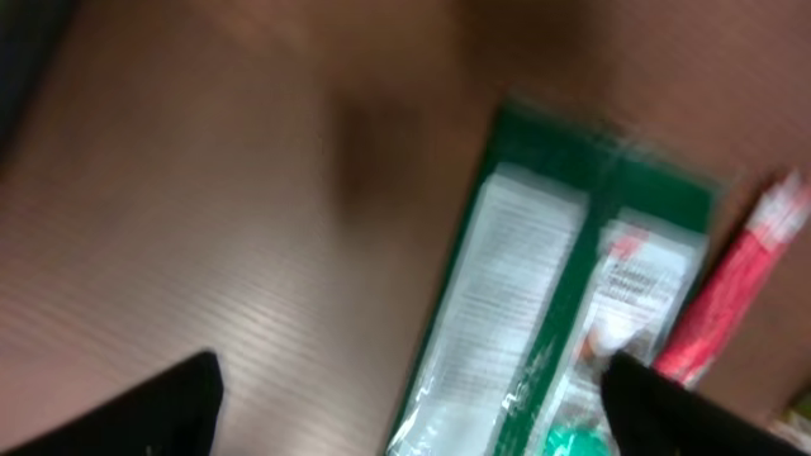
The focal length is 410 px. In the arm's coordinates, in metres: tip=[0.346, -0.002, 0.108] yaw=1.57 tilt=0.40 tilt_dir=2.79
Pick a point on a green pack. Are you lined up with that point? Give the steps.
Green pack: at (578, 251)
Spot straight below the gripper: (373, 274)
Gap right in the picture ≈ 0.104 m
Gap up in the picture ≈ 0.013 m
Picture right, in the arm's axes = (cos(yaw), sin(yaw)) = (cos(1.57), sin(1.57)) = (0.001, 1.000)
Picture up, in the arm's axes = (-sin(yaw), cos(yaw)) = (-1.000, 0.001)
Move = gap right × picture right + gap up × picture up = 0.104 × (0.001, 1.000) + 0.013 × (-1.000, 0.001) = (-0.013, 0.104) m
Target = tip + move = (0.346, -0.002) + (-0.013, 0.104) = (0.333, 0.102) m
Distance to move = √((-0.013)² + 0.104²) = 0.105 m
Lined up (within 0.02 m)? 0.105 ≥ 0.02, so no
